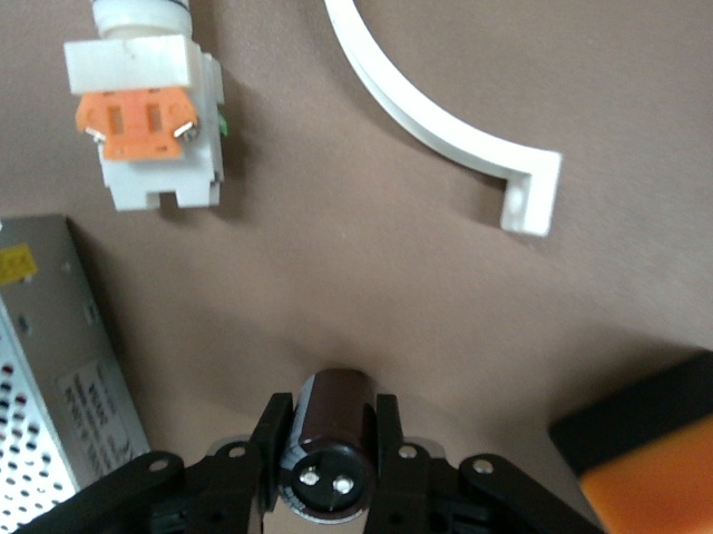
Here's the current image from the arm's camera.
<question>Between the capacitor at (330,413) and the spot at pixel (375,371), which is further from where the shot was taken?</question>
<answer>the spot at pixel (375,371)</answer>
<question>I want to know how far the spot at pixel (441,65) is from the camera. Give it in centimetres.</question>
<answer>14.4 cm</answer>
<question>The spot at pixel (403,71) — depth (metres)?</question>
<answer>0.145 m</answer>
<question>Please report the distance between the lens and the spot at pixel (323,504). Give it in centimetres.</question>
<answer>12.8 cm</answer>
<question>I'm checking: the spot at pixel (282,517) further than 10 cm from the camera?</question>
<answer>yes</answer>
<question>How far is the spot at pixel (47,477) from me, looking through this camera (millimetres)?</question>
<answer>137 mm</answer>
